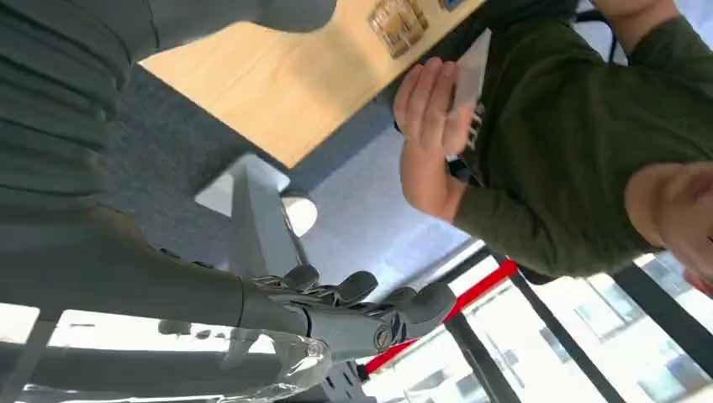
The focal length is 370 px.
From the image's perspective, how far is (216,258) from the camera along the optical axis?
1.701m

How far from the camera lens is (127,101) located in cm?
102.6

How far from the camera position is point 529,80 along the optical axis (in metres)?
0.598

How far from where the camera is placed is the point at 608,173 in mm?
505

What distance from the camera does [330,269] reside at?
2.258m
